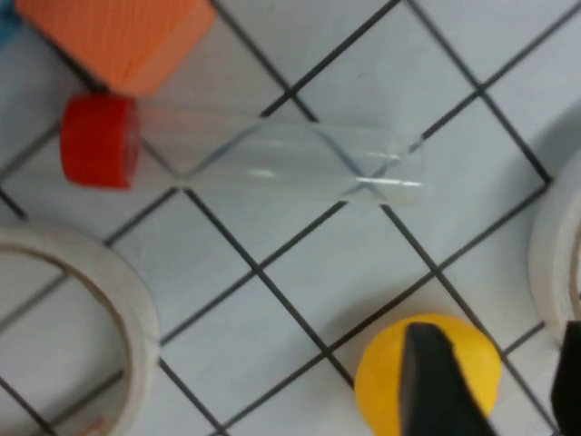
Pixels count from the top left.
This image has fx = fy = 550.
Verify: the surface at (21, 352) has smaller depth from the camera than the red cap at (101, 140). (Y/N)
N.
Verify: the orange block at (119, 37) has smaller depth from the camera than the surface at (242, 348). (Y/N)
Y.
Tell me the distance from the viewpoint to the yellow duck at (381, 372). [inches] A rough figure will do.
~7 in.
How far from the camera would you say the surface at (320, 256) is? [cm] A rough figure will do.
~20 cm.
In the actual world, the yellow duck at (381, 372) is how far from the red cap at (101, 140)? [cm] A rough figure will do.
~11 cm.
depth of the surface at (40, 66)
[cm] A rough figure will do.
~18 cm.
